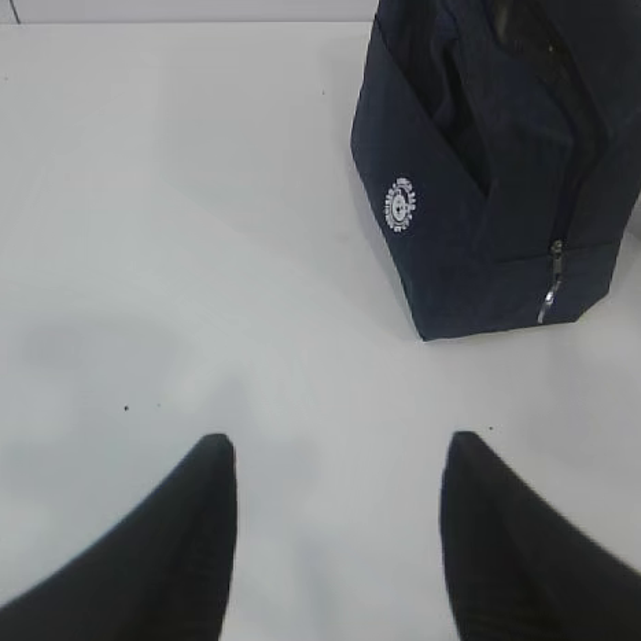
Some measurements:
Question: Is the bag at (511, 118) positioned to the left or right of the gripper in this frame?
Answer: Right

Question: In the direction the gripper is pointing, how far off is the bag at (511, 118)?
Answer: 222 millimeters

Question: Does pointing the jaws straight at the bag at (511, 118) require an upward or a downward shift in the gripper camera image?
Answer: Up

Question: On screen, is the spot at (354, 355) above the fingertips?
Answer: Yes

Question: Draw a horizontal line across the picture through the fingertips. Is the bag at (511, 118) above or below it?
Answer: Above

